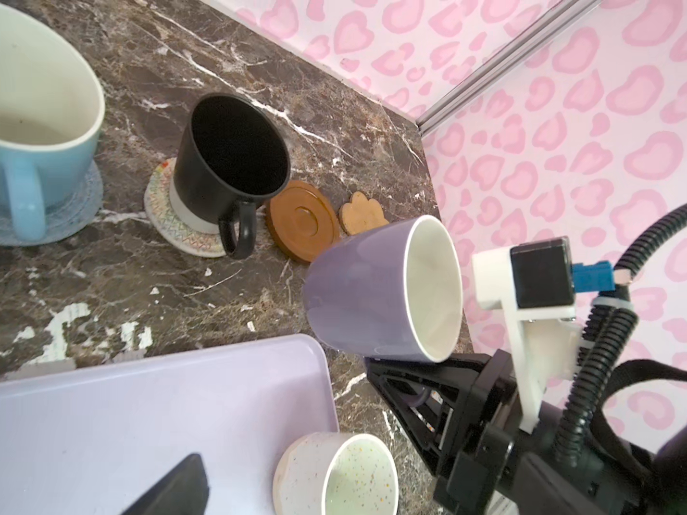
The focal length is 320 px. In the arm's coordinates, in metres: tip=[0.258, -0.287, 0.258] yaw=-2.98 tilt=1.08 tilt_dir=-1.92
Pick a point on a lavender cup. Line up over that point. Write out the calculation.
Lavender cup: pixel (383, 295)
Where the gripper would land: (143, 454)
Error right in the image ≈ 0.058 m
Error up in the image ≈ 0.081 m
Image right, in the arm's axes = (cos(yaw), sin(yaw)) = (cos(-2.98), sin(-2.98)) = (-0.987, -0.161)
Image up, in the arm's axes = (-sin(yaw), cos(yaw)) = (0.161, -0.987)
Move = error right * image right + error up * image up = 0.058 * (-0.987, -0.161) + 0.081 * (0.161, -0.987) = (-0.044, -0.089) m
Goal = tip + move = (0.258, -0.287) + (-0.044, -0.089) = (0.214, -0.376) m
Distance to move = sqrt((-0.044)^2 + (-0.089)^2) = 0.099 m
Lined up before moving (within 0.02 m)? 0.099 >= 0.02, so no
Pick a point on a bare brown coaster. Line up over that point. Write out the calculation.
Bare brown coaster: pixel (303, 220)
Where the gripper would land: (143, 454)
Error right in the image ≈ 0.124 m
Error up in the image ≈ 0.261 m
Image right, in the arm's axes = (cos(yaw), sin(yaw)) = (cos(-2.98), sin(-2.98)) = (-0.987, -0.161)
Image up, in the arm's axes = (-sin(yaw), cos(yaw)) = (0.161, -0.987)
Move = error right * image right + error up * image up = 0.124 * (-0.987, -0.161) + 0.261 * (0.161, -0.987) = (-0.080, -0.278) m
Goal = tip + move = (0.258, -0.287) + (-0.080, -0.278) = (0.178, -0.565) m
Distance to move = sqrt((-0.080)^2 + (-0.278)^2) = 0.289 m
Lined up before moving (within 0.02 m)? 0.289 >= 0.02, so no
